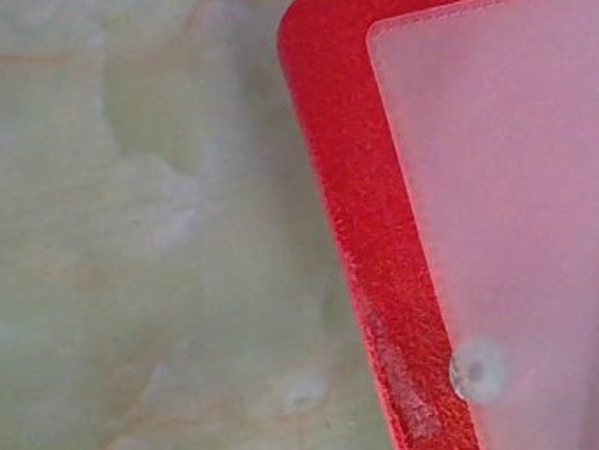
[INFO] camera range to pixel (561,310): 108 mm
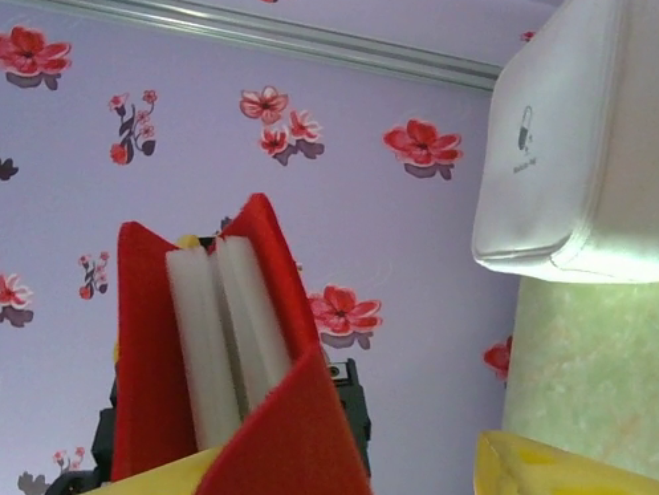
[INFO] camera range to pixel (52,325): 722 mm
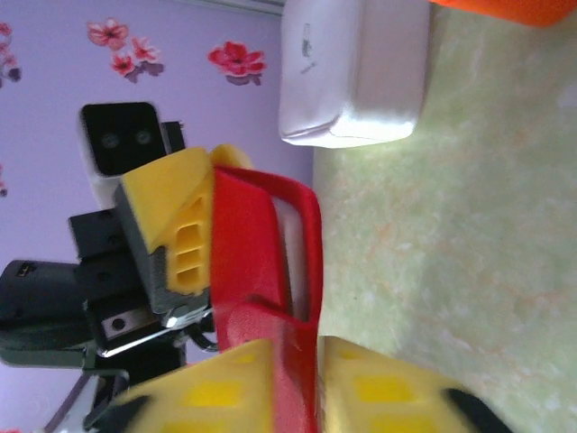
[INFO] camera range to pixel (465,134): 324 mm
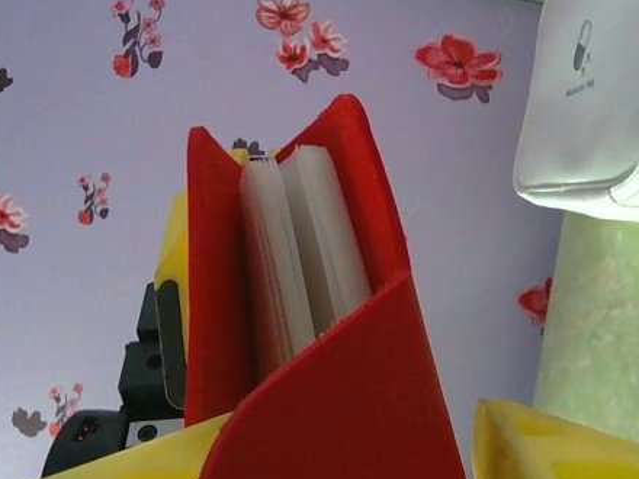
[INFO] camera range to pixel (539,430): 78 mm
